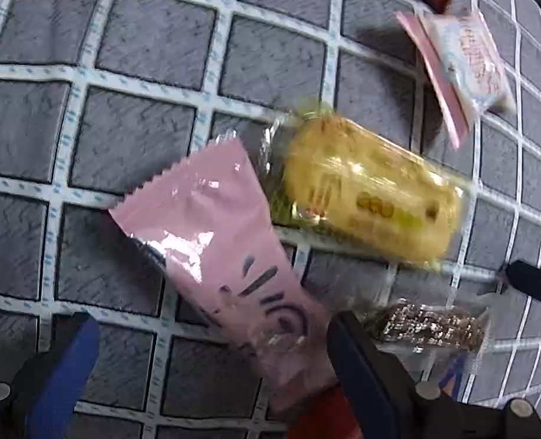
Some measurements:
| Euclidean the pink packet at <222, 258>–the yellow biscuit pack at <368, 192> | 2in. |
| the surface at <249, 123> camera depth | 5in. |
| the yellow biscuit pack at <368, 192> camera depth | 5in. |
